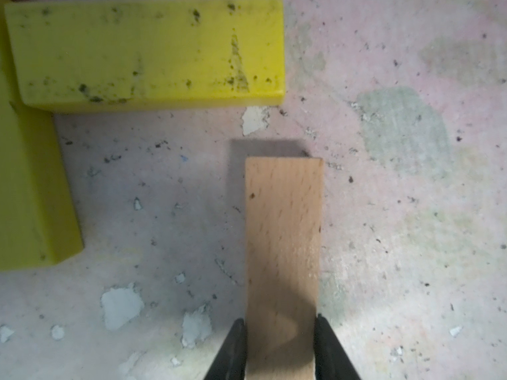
[INFO] fingers closest to the tan plank located at (284, 229) or the yellow planks located at (148, 50): tan plank
